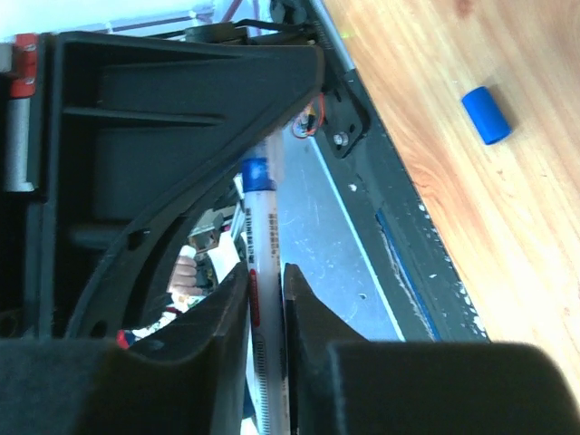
- Please tell me the depth of the point at x=196, y=266 as seen from the camera.
- Seen from the camera, the point at x=196, y=266 lies at a depth of 40.9 inches.
- When you look at this picture and think about how far things are from the camera, which would you say is nearer, the point at x=97, y=101 or the blue cap at pixel x=487, y=115?
- For the point at x=97, y=101 versus the blue cap at pixel x=487, y=115, closer to the camera is the point at x=97, y=101.
- Which of the white printed barrel at pixel x=263, y=237 or the point at x=456, y=48 is the shorter distance from the camera?
- Weighing the white printed barrel at pixel x=263, y=237 against the point at x=456, y=48 for camera distance, the nearer is the white printed barrel at pixel x=263, y=237.
- Is the gap between the camera and the point at x=64, y=117 smaller than 2 inches? (yes/no)
- No.
- Estimate the camera's range to the point at x=408, y=289.
- From where the picture was taken, the point at x=408, y=289 is about 14.3 inches away.
- Report the depth value at the point at x=43, y=206.
- The depth of the point at x=43, y=206 is 4.6 inches.
- What is the direct line distance between the blue cap at pixel x=487, y=115 and the white printed barrel at pixel x=263, y=237?
- The direct distance between the blue cap at pixel x=487, y=115 and the white printed barrel at pixel x=263, y=237 works out to 6.4 inches.
